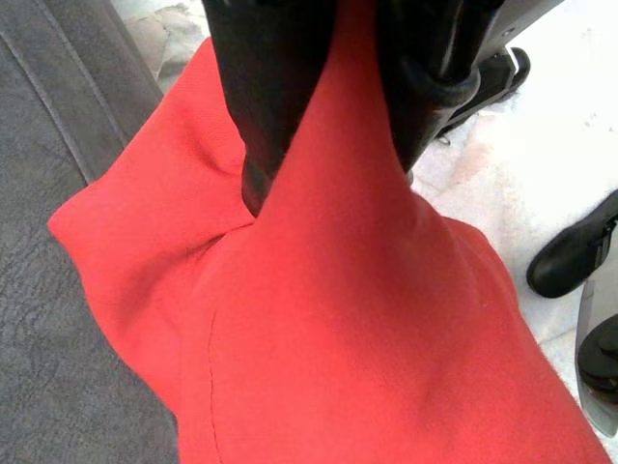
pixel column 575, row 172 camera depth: 0.553 m.
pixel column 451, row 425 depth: 0.064 m.
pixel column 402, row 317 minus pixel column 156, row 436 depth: -0.116 m.
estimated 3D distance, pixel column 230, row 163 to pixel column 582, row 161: 0.623 m.
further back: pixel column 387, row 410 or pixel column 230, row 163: Pixel column 230, row 163.
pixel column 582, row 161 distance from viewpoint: 0.554 m.
